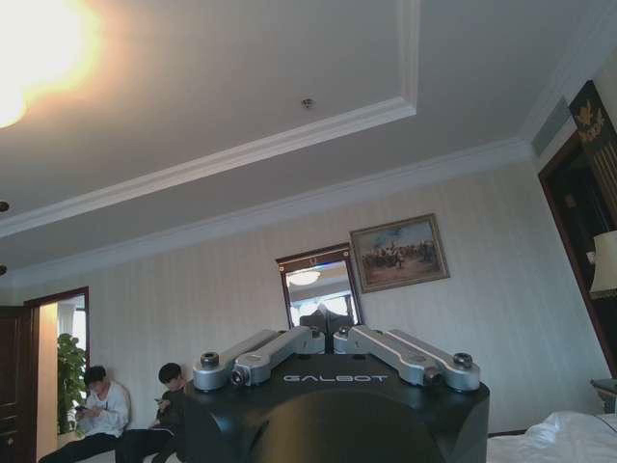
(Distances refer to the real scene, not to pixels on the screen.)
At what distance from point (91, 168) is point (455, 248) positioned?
316.9 centimetres

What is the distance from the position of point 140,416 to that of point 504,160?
14.554 feet

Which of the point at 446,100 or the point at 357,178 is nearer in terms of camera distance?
the point at 446,100

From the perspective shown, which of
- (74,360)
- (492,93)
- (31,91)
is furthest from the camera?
(74,360)

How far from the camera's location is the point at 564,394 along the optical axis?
2.954 m

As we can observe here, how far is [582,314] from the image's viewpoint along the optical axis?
3038 mm

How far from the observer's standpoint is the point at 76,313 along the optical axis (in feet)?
14.644

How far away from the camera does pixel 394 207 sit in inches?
144.17

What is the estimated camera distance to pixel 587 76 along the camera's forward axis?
7.547ft

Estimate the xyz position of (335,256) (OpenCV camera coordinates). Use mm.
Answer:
(306, 216, 3683)

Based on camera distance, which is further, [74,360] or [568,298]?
[74,360]

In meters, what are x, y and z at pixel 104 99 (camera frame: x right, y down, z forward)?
(-1.199, -0.809, 2.255)

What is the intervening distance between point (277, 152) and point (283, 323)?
5.462ft

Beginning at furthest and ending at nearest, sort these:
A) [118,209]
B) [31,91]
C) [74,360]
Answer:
[74,360] > [118,209] > [31,91]

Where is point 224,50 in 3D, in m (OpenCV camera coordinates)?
(-0.434, -1.002, 2.048)

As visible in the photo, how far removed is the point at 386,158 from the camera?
3434mm

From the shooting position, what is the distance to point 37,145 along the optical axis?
256.0 centimetres

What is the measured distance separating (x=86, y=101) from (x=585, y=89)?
3062 mm

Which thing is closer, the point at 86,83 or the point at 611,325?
the point at 86,83

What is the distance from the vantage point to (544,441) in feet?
4.239

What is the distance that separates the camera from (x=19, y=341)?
4313 millimetres

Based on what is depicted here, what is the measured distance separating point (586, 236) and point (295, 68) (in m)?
2.669

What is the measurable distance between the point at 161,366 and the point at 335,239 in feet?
7.450
